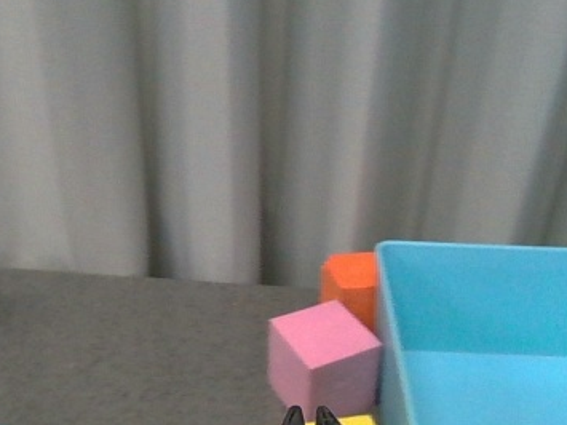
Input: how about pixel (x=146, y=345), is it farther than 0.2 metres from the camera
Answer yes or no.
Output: yes
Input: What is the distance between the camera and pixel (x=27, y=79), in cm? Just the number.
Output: 53.3
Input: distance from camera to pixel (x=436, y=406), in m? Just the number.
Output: 0.476
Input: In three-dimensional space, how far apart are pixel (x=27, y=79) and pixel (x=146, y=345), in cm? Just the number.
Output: 24.6
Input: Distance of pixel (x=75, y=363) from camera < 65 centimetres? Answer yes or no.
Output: yes
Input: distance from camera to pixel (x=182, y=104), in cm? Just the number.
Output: 56.2
